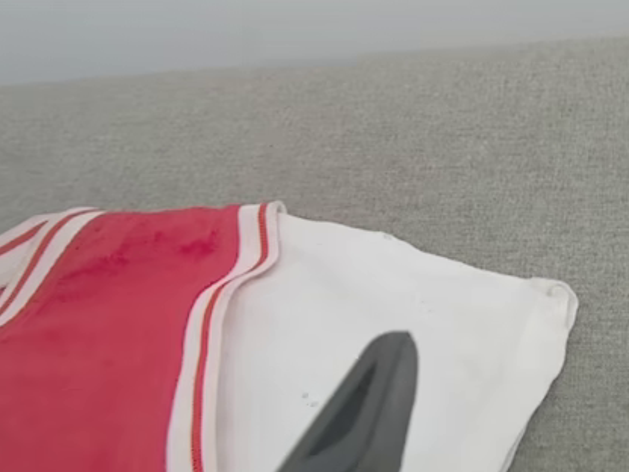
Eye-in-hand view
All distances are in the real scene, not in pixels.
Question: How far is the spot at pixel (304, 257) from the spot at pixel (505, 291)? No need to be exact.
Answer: Best guess: 3 inches.

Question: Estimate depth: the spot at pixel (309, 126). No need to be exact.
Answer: Roughly 14 inches from the viewpoint.

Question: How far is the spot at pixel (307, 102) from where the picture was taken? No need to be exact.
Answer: About 15 inches.

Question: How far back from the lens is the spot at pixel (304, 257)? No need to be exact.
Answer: It's about 11 inches away.

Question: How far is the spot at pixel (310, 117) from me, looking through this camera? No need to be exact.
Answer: About 15 inches.

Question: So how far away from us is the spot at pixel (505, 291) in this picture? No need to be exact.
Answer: 10 inches or so.

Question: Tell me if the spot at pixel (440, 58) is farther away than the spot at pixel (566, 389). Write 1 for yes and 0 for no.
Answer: 1

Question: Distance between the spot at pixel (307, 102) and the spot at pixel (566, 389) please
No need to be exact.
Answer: The distance is about 8 inches.

